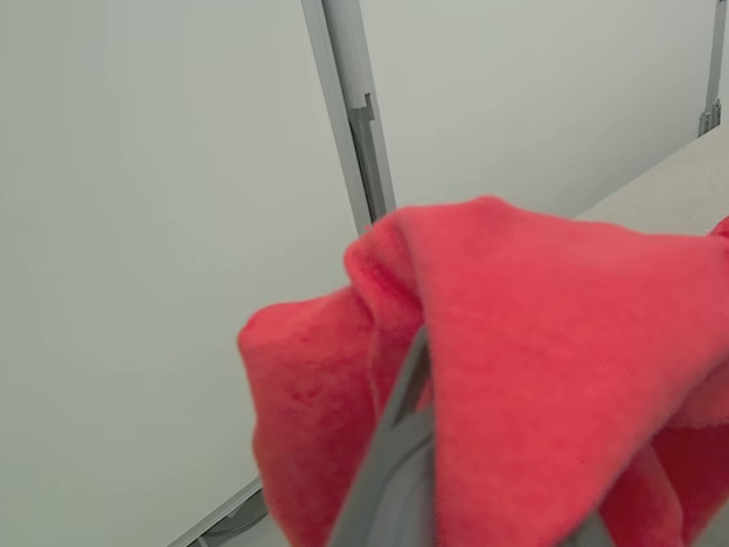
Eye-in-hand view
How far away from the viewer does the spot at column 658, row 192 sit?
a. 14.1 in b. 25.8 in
b.
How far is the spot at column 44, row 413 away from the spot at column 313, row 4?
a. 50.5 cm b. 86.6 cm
a.
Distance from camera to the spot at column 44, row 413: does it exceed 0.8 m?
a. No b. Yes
a.
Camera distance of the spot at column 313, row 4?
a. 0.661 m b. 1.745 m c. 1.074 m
a.
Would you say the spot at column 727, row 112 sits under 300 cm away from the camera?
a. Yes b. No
a.
